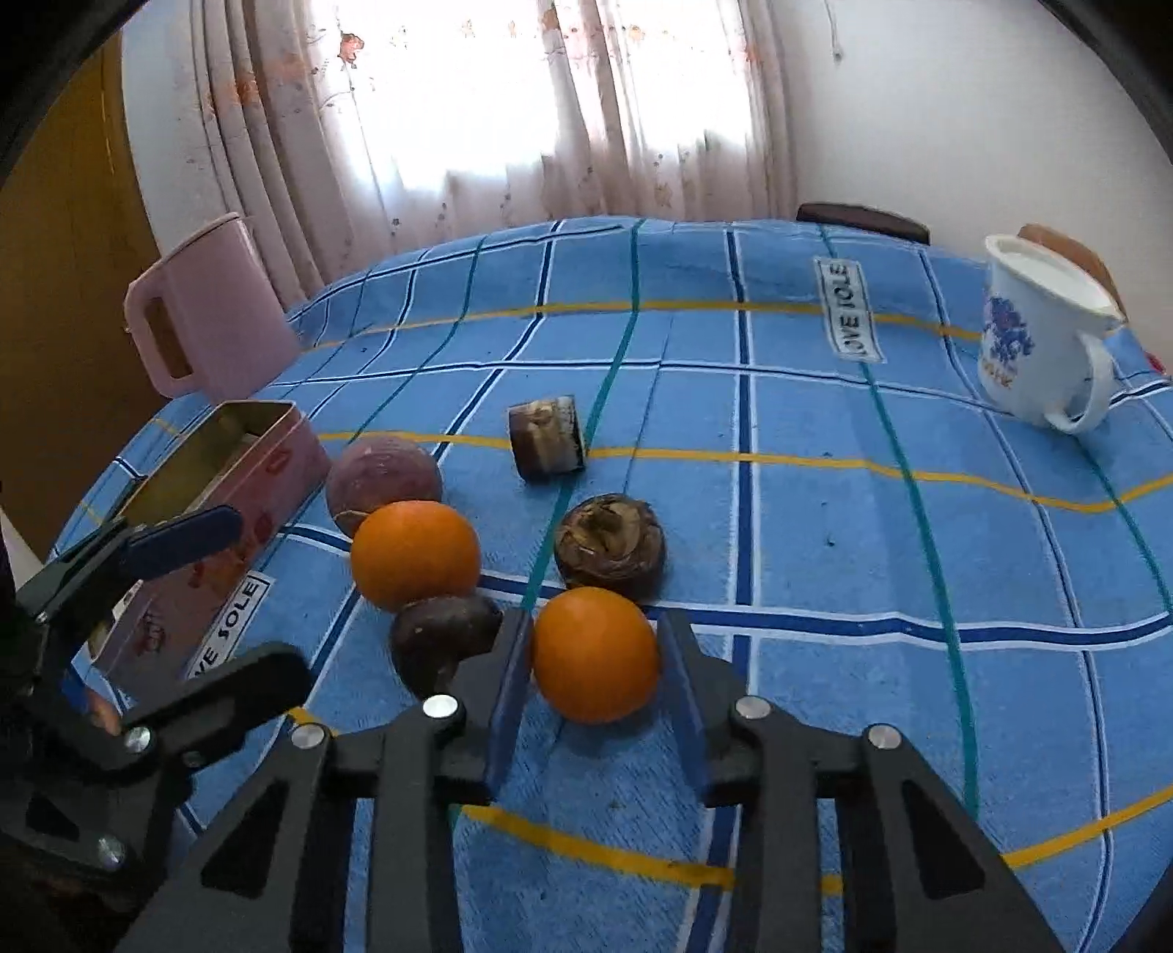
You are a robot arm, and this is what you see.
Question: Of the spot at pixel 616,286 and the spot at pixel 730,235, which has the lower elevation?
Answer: spot at pixel 616,286

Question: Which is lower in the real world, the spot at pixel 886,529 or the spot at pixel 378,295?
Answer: spot at pixel 886,529

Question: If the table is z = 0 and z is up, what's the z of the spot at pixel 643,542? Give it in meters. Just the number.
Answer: 0.015

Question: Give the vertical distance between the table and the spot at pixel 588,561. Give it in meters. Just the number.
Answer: 0.017

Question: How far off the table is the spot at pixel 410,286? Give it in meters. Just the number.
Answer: 0.035

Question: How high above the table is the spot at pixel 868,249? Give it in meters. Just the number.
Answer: 0.049

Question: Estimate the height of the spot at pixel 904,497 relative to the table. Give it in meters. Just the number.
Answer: 0.000

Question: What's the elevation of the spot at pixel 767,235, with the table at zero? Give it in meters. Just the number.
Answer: 0.051

